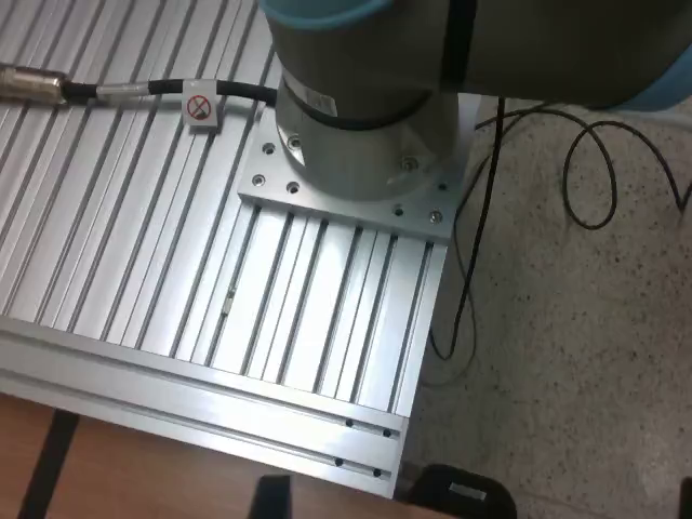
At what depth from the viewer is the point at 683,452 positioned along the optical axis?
47.61 inches

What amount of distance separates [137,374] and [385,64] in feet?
1.035

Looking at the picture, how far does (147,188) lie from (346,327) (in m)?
0.215

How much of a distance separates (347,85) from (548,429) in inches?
39.69

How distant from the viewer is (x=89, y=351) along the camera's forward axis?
53.4cm

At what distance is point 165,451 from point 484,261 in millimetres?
915

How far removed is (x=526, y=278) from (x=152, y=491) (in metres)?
0.950

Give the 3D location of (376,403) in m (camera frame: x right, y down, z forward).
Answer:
(0.025, 0.109, 0.508)

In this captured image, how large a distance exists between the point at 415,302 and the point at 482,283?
831 millimetres

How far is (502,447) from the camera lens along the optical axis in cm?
123.6

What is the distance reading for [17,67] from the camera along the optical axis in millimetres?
598

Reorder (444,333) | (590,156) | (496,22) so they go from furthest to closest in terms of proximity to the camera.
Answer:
1. (590,156)
2. (444,333)
3. (496,22)

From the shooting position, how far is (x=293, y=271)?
546 millimetres

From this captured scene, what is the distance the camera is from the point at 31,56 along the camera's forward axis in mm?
633

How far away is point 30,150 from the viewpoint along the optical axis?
1.970 ft

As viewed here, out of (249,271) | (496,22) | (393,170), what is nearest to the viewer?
(496,22)

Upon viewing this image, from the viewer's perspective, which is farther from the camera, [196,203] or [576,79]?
[196,203]

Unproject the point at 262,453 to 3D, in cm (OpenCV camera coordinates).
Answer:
(-6.3, 14.6, 50.6)

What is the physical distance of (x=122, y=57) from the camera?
0.626 meters

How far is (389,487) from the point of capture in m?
0.489

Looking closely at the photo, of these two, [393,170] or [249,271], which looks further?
[249,271]

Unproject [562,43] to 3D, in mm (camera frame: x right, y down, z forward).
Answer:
(103, -103, 315)

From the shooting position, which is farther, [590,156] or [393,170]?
[590,156]
